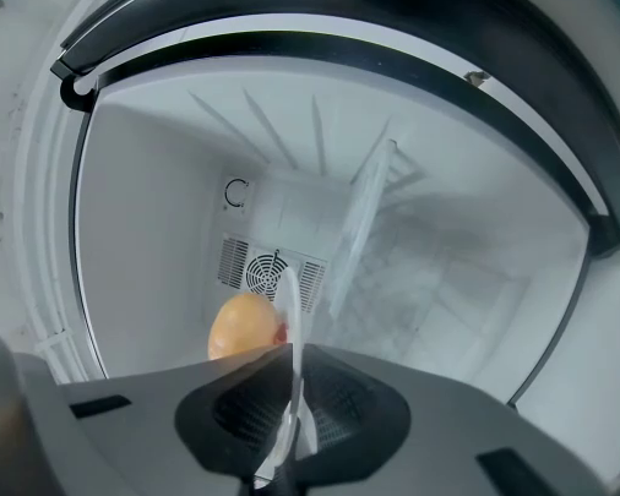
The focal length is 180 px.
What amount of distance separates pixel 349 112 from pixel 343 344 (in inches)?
13.25

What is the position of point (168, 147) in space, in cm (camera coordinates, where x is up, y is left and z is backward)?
(11.7, 16.1, -16.5)

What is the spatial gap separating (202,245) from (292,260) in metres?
0.160

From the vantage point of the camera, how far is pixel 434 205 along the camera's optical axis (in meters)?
0.190

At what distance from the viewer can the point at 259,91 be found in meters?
0.083

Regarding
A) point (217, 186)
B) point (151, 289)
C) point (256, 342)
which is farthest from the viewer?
point (217, 186)

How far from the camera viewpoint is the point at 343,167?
18.2 centimetres

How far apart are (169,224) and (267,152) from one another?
0.162 m

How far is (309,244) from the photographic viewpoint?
11.29 inches

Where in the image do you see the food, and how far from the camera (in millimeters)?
(245, 327), 127 millimeters

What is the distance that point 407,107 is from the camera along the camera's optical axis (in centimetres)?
7.0

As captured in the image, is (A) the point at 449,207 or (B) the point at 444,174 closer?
(B) the point at 444,174

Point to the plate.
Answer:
(292, 327)

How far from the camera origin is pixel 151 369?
20.3 centimetres

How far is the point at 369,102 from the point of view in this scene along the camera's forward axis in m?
0.075

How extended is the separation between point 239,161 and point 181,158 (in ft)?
0.272

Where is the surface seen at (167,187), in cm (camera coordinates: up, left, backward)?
(7.6, 17.6, -18.9)

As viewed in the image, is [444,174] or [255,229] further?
[255,229]

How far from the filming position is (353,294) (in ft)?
0.964
